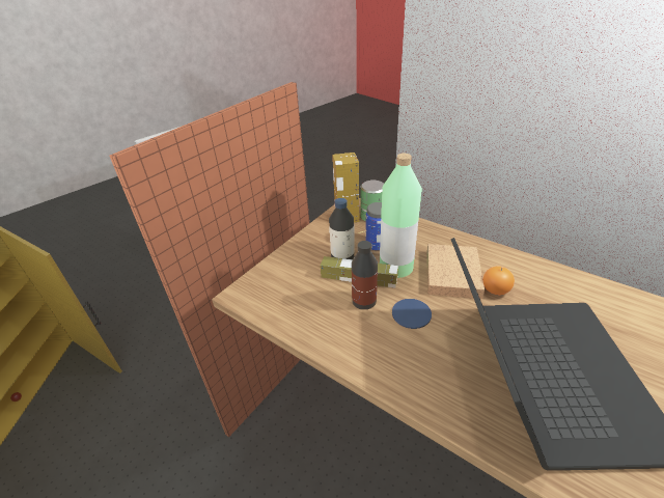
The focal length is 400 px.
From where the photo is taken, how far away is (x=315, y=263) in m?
1.074

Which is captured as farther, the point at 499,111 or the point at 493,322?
the point at 499,111

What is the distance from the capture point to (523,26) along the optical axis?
1.110 m

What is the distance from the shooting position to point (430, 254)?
3.385ft

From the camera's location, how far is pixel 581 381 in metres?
0.750

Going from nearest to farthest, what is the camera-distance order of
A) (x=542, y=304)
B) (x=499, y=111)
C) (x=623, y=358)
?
1. (x=623, y=358)
2. (x=542, y=304)
3. (x=499, y=111)

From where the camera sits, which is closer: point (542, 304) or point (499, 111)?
point (542, 304)

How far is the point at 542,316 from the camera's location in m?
0.877

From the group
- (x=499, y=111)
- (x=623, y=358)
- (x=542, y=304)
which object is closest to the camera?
(x=623, y=358)

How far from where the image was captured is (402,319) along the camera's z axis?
2.955ft

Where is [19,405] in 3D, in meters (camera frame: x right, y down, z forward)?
(-1.384, 0.691, 1.773)

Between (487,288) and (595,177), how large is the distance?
586 millimetres

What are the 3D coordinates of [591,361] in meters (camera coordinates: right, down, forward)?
(0.508, 0.220, 0.783)

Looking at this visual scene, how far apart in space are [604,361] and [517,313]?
178mm

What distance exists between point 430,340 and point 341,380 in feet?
0.681

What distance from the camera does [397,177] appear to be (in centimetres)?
86.6

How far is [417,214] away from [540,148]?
0.610 metres

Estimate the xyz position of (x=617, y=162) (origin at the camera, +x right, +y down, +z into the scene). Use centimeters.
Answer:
(81.8, -24.8, 114.6)

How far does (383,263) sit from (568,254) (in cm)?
77.5

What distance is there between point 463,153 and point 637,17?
567mm

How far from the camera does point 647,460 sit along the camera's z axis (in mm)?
637

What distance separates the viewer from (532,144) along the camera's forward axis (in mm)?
1258
